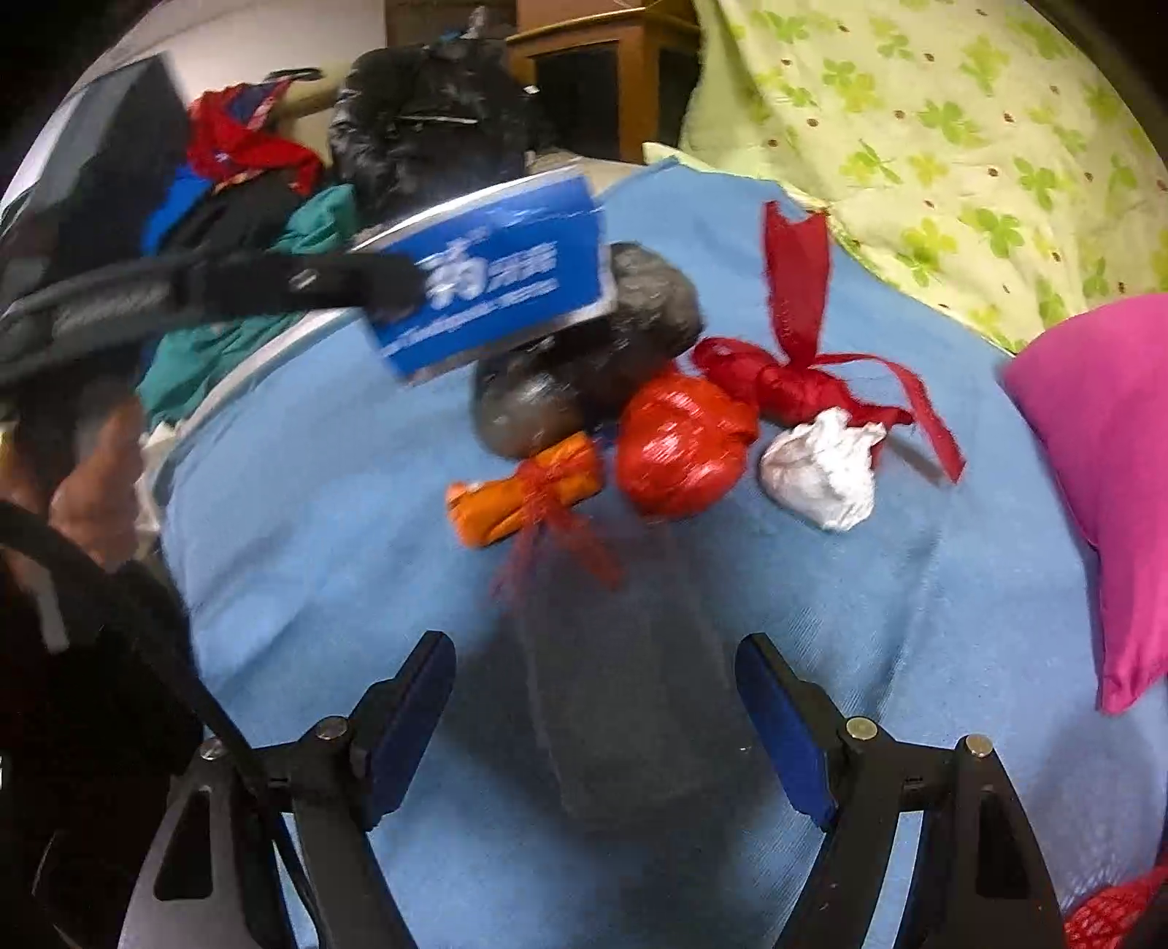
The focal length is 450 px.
[request] After a 180-degree roll of the camera about its lens axis, is the orange wrapper pictured to the left or right of the white wad?
[reply] Right.
[request] The arm nudges the orange wrapper directly toward the white wad. In which image direction does the orange wrapper move, left or right?
[reply] Right.
